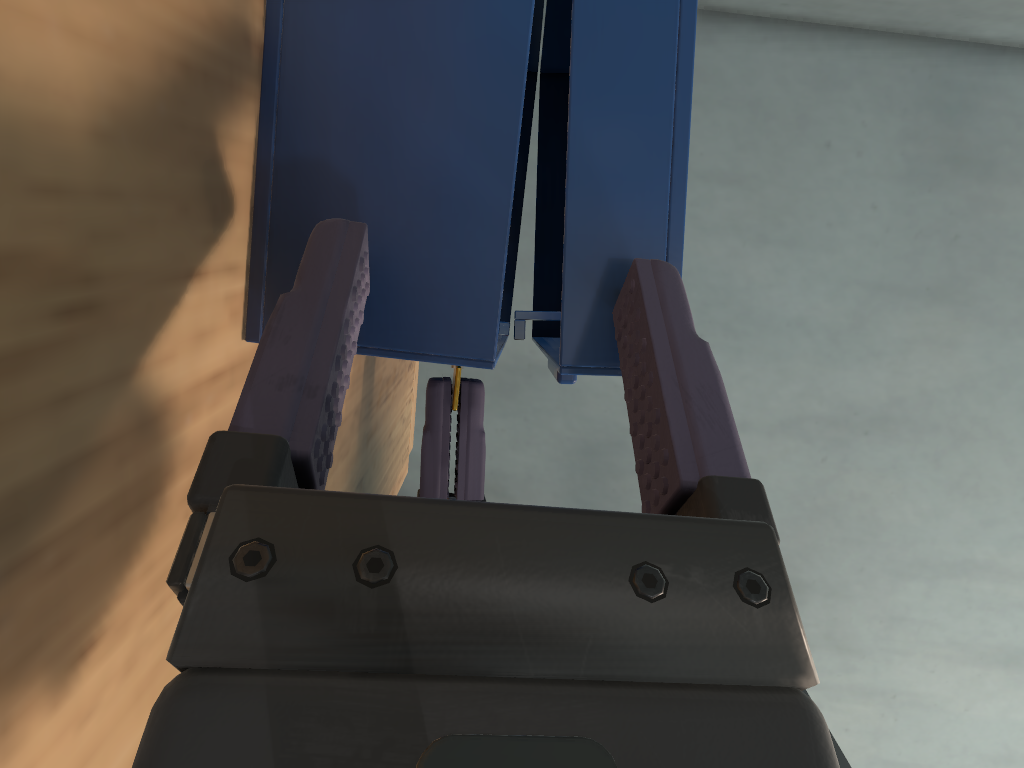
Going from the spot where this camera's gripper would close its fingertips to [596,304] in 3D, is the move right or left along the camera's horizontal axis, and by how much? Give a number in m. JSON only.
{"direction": "right", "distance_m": 0.023}

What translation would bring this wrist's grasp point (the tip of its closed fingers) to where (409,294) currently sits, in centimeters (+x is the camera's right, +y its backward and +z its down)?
(-2.1, -1.0, 0.4)

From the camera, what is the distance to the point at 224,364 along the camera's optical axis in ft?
0.437

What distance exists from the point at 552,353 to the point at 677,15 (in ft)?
0.326

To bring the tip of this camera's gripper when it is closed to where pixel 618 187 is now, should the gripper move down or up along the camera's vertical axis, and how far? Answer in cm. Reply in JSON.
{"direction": "up", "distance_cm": 2.0}

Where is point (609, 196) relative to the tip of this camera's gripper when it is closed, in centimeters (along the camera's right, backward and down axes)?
(2.5, -0.8, -1.8)

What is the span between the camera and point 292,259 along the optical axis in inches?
5.42

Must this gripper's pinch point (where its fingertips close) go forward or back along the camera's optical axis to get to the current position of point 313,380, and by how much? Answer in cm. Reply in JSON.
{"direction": "back", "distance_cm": 3.6}

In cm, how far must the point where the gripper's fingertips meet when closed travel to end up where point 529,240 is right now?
70.2

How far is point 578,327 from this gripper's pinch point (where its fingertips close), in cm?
2.4

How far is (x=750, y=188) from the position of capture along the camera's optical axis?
0.782m

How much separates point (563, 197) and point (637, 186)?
0.253m

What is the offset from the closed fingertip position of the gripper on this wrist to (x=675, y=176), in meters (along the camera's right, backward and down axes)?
(0.040, -0.007, -0.023)

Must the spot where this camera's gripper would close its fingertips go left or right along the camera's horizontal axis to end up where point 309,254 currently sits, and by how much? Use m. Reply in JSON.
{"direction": "left", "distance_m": 0.035}

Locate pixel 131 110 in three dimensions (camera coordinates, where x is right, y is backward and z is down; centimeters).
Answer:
(-6.0, -9.3, -4.3)

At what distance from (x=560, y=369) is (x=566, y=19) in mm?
247

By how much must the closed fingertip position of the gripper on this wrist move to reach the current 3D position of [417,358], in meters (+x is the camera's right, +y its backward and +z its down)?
(-0.020, -0.012, 0.019)

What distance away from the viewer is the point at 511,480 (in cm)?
90.7

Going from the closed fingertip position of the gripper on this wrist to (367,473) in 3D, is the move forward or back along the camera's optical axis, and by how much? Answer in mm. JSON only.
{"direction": "forward", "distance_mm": 164}

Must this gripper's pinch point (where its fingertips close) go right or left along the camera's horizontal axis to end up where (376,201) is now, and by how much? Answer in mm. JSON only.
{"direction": "left", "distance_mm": 29}
